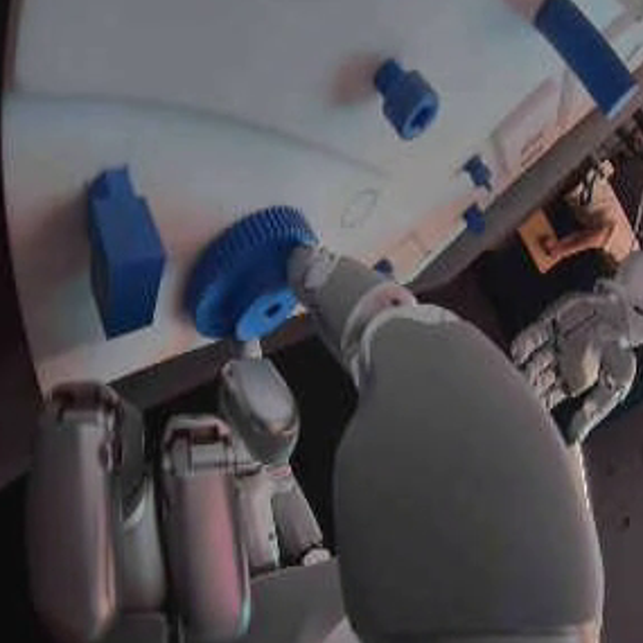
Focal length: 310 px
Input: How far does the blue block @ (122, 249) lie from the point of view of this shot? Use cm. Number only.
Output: 5.5
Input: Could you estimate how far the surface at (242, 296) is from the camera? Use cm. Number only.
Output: 12.1
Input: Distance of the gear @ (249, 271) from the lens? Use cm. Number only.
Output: 11.9
